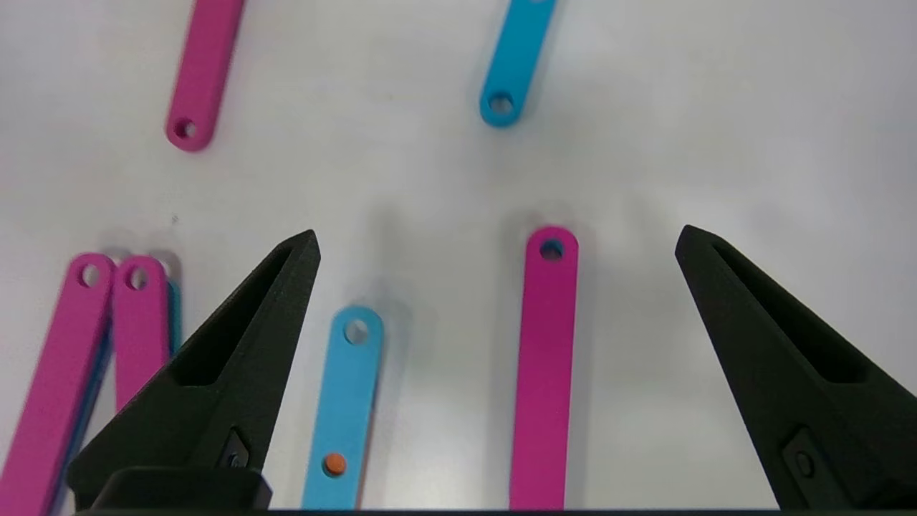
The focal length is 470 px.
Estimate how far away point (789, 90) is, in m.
0.19
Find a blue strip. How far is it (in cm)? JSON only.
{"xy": [344, 409], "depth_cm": 17.3}
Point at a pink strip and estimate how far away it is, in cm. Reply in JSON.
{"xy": [545, 373], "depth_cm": 16.9}
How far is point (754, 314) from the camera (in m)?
0.09
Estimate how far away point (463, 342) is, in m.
0.18
